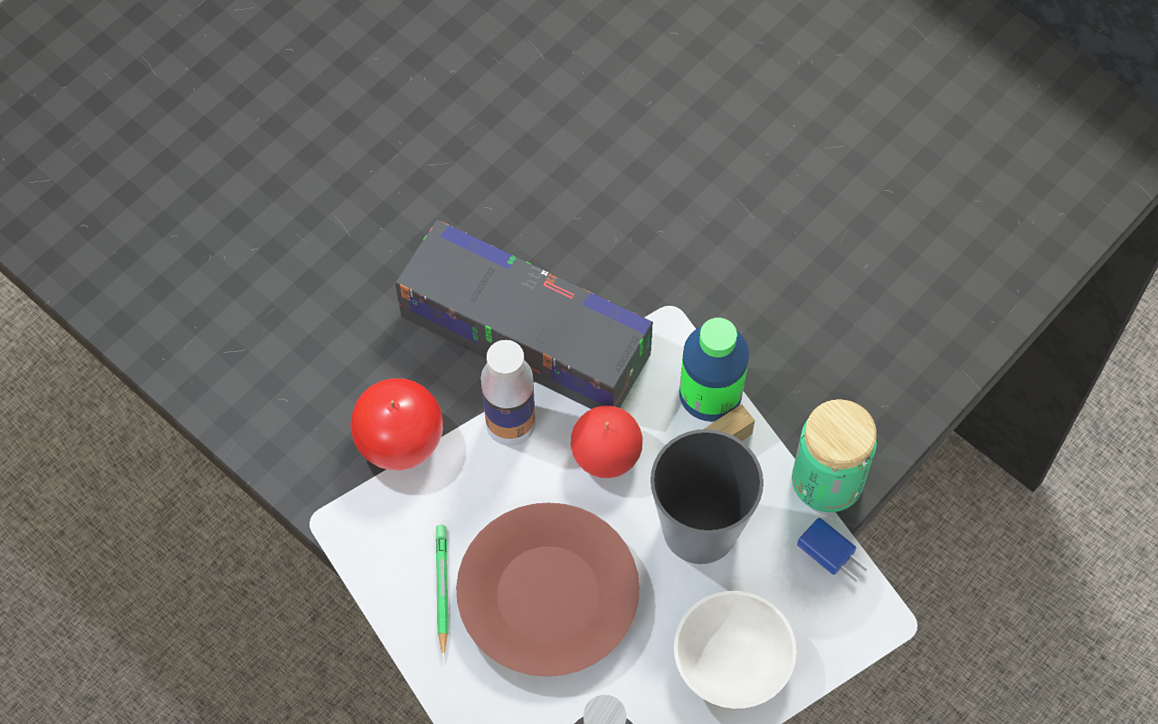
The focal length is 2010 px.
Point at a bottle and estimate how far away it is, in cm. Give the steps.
Location: (713, 370)
Endpoints: (681, 366), (746, 373)
Size in pixels = √((746 − 681)² + (373 − 366)²) = 65 px
True size ≈ 5.4 cm
Depth = focal length × true size / size in pixels = 2010 × 5.4 / 65 = 167.0 cm
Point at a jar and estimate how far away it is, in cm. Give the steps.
Location: (834, 455)
Endpoints: (799, 444), (870, 467)
Size in pixels = √((870 − 799)² + (467 − 444)²) = 75 px
True size ≈ 6.0 cm
Depth = focal length × true size / size in pixels = 2010 × 6.0 / 75 = 160.8 cm
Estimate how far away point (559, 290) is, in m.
1.726
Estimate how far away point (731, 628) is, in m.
1.658
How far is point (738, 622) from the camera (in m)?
1.658
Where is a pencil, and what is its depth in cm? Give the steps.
Location: (441, 586)
Endpoints: (441, 525), (443, 659)
Size in pixels = √((443 − 441)² + (659 − 525)²) = 134 px
True size ≈ 11.5 cm
Depth = focal length × true size / size in pixels = 2010 × 11.5 / 134 = 172.5 cm
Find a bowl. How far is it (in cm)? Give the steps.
Location: (735, 649)
Endpoints: (674, 649), (795, 649)
Size in pixels = 795 − 674 = 121 px
True size ≈ 9.8 cm
Depth = focal length × true size / size in pixels = 2010 × 9.8 / 121 = 162.8 cm
